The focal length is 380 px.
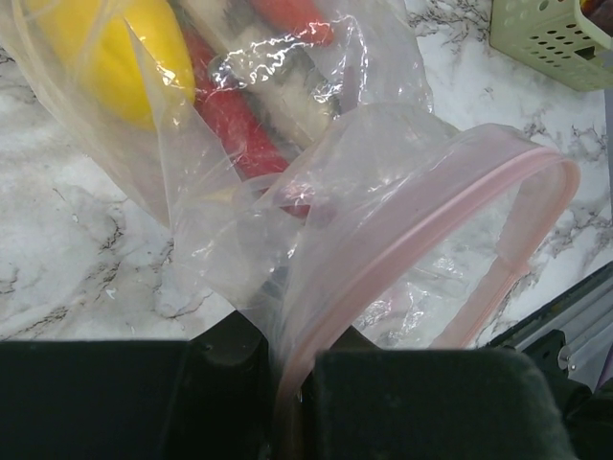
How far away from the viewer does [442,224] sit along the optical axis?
0.242 ft

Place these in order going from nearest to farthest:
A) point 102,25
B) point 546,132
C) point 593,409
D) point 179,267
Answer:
point 102,25 → point 179,267 → point 593,409 → point 546,132

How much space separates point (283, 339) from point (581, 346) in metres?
0.577

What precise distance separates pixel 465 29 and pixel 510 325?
0.313m

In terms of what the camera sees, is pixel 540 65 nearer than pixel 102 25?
No

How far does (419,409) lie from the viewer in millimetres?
30

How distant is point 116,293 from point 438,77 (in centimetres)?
31.3

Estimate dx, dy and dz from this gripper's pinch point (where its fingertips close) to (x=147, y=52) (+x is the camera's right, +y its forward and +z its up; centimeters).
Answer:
(-7.1, 3.0, 10.7)

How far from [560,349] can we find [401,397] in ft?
1.798

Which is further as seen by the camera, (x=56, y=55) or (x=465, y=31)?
(x=465, y=31)

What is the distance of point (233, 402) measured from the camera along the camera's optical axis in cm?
5.0

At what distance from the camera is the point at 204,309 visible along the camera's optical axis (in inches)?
9.55

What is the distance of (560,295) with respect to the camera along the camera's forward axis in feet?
1.543

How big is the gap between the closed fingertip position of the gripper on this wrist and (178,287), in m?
0.114

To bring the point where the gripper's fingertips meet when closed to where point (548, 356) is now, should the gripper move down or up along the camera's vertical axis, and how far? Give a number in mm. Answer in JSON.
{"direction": "down", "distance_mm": 129}

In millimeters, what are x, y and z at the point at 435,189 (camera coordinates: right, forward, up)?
(26, 78, 9)

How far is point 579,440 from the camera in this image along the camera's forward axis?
1.093 feet

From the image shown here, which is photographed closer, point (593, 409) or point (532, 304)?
point (593, 409)

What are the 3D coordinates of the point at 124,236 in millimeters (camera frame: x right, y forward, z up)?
(-107, 216, -1)

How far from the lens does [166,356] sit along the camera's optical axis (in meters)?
0.033

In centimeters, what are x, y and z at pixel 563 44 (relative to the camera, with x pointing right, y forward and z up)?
(23.8, 34.6, 17.7)

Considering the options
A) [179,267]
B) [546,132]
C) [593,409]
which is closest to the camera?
[179,267]

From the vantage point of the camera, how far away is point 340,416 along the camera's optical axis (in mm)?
30

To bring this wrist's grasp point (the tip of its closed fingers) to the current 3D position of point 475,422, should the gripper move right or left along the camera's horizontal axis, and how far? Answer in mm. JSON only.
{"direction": "right", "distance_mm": 20}

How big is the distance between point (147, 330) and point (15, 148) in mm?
120

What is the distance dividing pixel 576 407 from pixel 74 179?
452mm

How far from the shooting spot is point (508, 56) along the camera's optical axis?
38.7 cm
